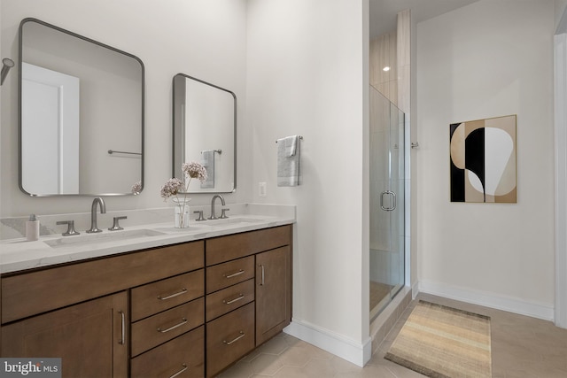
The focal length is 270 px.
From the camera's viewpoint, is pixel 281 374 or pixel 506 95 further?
pixel 506 95

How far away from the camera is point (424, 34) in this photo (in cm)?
312

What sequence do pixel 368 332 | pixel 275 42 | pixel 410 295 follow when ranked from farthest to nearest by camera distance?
1. pixel 410 295
2. pixel 275 42
3. pixel 368 332

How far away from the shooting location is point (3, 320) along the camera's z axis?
0.85 m

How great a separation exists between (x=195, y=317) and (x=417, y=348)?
1.62 m

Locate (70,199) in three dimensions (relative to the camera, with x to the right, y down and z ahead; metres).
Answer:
(-1.17, 0.06, 1.49)

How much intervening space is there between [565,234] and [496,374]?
1.36m

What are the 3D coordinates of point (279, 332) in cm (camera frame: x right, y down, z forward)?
(-3, 110, 208)

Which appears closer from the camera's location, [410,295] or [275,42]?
[275,42]

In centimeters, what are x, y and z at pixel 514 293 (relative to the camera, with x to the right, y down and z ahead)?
(221, 100, 259)

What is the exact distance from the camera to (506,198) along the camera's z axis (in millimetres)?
2625

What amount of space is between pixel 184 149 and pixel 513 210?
9.98 ft

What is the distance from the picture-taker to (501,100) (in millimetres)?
2646

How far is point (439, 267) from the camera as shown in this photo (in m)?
2.99

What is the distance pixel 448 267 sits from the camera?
294cm

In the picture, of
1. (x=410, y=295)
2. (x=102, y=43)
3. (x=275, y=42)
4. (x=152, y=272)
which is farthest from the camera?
(x=410, y=295)

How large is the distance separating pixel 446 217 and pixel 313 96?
81.0 inches

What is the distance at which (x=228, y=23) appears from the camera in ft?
7.75

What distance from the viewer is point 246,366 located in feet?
5.85

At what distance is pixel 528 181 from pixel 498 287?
107 centimetres

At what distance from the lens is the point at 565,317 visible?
88.7 inches

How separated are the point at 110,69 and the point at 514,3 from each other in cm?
355

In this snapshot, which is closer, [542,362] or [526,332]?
[542,362]
